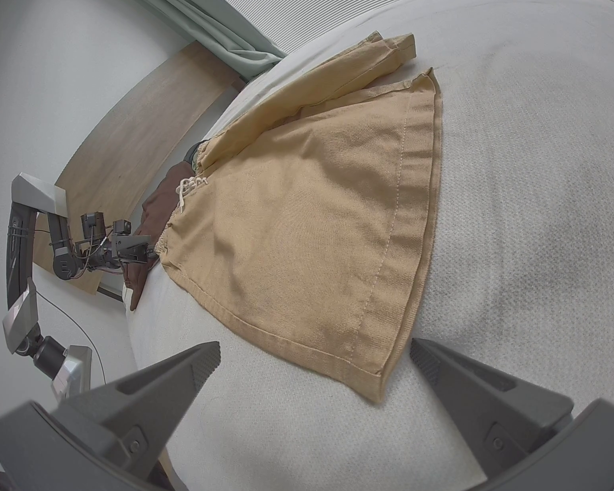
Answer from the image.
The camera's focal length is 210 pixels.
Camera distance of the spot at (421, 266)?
Roughly 89 mm.
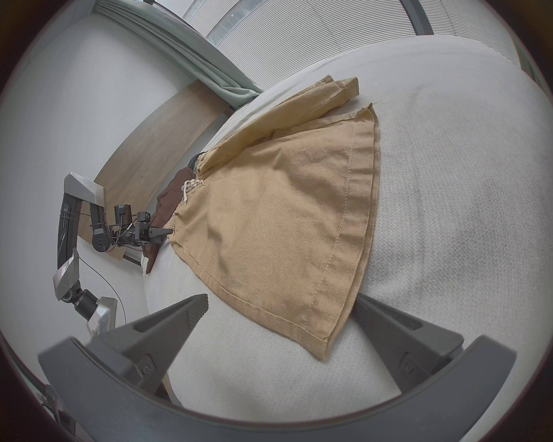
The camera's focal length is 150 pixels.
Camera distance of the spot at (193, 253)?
Roughly 222 mm.
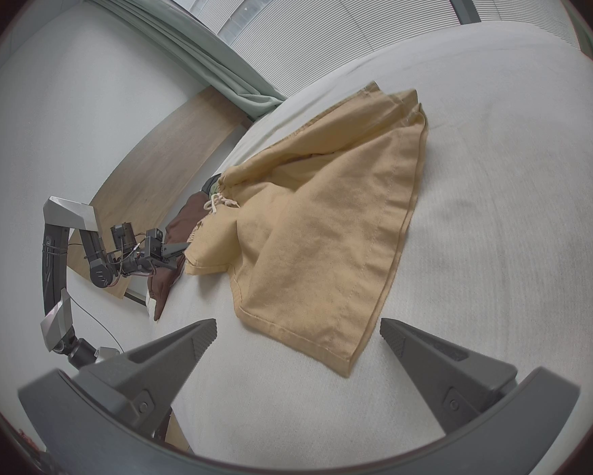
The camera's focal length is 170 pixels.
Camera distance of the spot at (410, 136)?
Roughly 123 mm.
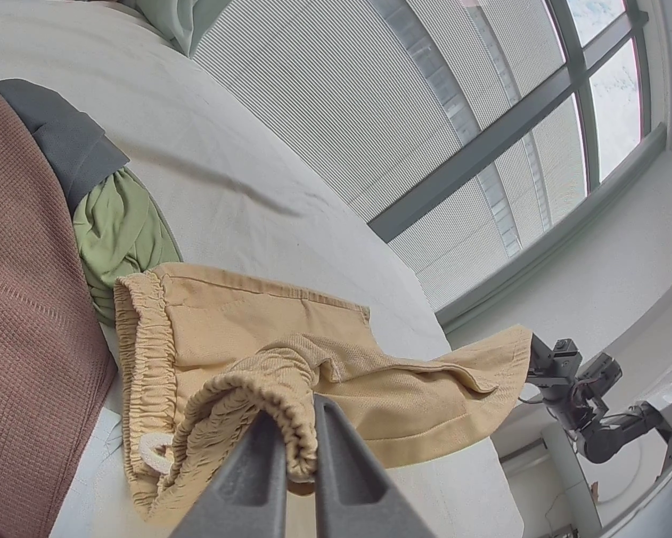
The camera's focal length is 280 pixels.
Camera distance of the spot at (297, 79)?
Roughly 930 mm.
